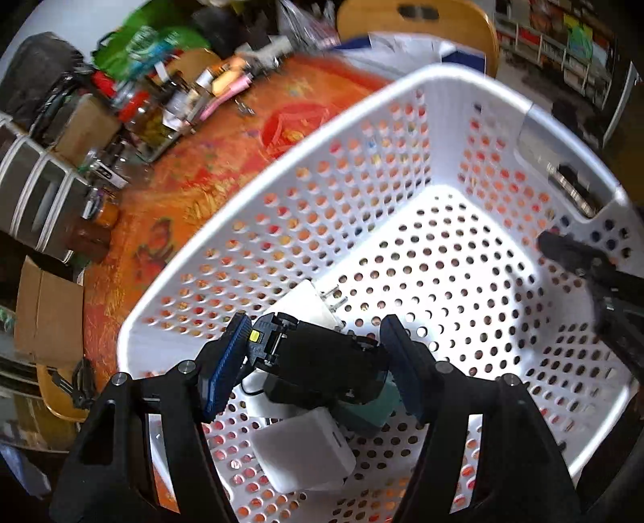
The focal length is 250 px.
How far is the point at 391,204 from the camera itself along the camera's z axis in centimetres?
20.4

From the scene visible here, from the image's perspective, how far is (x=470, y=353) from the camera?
15.4cm

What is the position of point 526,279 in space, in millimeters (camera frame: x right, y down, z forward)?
(183, 23, 155)

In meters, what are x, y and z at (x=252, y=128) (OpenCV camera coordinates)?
(-0.105, -0.209, 0.370)

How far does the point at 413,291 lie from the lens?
190 millimetres

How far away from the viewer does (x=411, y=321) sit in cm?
18.4

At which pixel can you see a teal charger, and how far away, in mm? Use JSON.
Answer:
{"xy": [362, 414], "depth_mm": 146}

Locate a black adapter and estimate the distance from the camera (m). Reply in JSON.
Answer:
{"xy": [322, 354], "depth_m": 0.110}

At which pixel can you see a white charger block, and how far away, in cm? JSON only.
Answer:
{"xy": [302, 454], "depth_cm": 12.1}

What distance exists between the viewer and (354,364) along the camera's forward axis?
0.105 meters

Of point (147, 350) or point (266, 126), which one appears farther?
point (266, 126)

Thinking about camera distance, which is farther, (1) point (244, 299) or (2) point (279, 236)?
(1) point (244, 299)

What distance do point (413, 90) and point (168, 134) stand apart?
54.5cm

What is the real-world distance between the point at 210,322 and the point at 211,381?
0.127 m

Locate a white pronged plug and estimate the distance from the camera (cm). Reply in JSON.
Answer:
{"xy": [317, 305], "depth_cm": 19.1}

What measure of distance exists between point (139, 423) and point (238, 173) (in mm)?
337

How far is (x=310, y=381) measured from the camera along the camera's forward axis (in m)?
0.106

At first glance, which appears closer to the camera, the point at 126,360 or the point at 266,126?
the point at 126,360

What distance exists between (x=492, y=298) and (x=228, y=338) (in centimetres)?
19.4

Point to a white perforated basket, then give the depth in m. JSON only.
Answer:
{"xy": [281, 160], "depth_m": 0.129}

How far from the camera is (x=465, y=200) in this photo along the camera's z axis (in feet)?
0.656

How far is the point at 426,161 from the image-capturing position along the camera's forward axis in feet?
0.611
